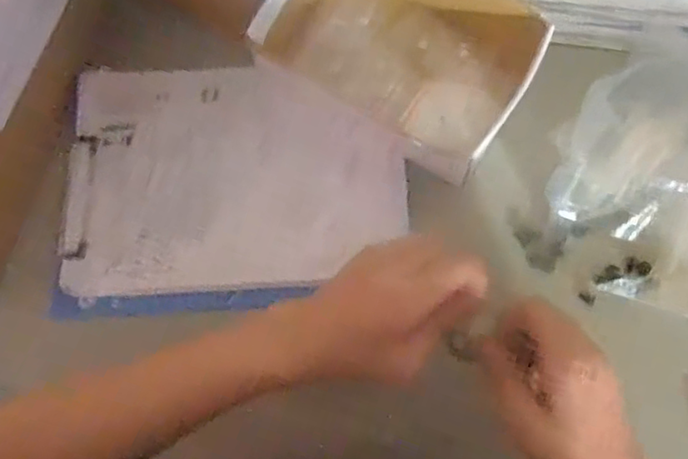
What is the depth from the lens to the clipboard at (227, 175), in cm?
55.5
